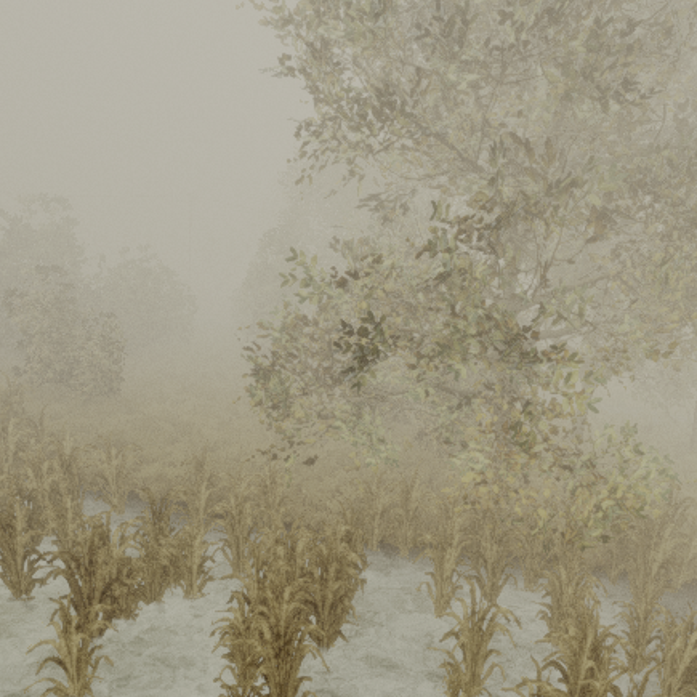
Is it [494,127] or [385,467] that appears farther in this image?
[385,467]

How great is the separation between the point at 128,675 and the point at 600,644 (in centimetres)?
600

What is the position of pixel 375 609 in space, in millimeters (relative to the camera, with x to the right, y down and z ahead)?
(471, 4309, 8072)

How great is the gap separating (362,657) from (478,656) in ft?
6.07

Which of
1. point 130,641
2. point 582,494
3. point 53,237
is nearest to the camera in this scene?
point 582,494

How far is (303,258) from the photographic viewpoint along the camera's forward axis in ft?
23.4

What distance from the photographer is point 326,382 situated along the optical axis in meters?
10.5

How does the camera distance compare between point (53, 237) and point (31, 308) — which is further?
point (53, 237)

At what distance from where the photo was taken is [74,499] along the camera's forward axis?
33.0 ft

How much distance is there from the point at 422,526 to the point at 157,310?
905 inches

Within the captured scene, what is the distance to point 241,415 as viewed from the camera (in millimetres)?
18004

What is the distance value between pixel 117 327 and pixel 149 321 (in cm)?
1109

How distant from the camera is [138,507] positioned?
11315mm

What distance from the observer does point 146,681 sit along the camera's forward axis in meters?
6.70

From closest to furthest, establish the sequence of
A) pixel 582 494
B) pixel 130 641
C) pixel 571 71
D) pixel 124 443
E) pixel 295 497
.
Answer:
pixel 571 71
pixel 582 494
pixel 130 641
pixel 295 497
pixel 124 443

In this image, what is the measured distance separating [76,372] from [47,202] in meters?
13.6

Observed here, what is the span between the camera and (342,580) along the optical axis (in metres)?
6.97

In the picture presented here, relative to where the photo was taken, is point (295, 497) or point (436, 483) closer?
point (295, 497)

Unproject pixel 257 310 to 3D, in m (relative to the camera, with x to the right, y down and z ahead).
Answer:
(-4.45, -1.80, 27.07)

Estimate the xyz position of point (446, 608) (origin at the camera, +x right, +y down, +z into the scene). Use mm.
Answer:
(1576, 4162, 7723)

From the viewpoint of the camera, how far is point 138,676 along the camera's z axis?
6.79 metres

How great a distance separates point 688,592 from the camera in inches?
329

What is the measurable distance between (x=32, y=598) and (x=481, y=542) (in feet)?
23.8
